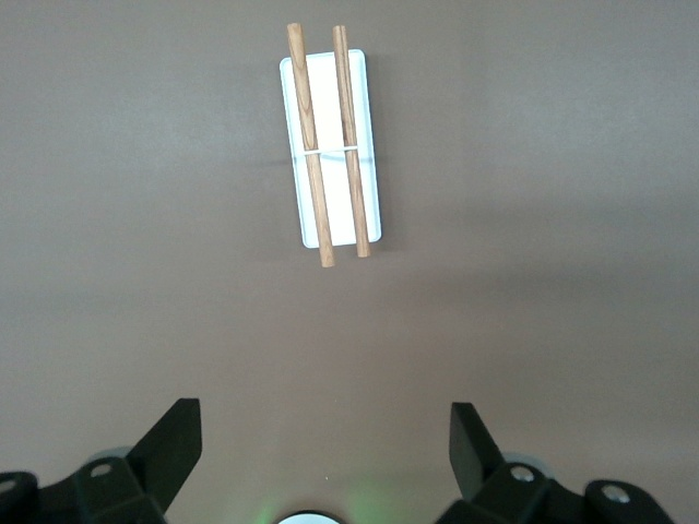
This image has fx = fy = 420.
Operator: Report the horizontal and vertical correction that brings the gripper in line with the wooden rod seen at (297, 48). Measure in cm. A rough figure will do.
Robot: 4 cm to the left, 25 cm up
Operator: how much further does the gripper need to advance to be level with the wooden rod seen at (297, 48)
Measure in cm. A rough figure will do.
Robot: 26 cm
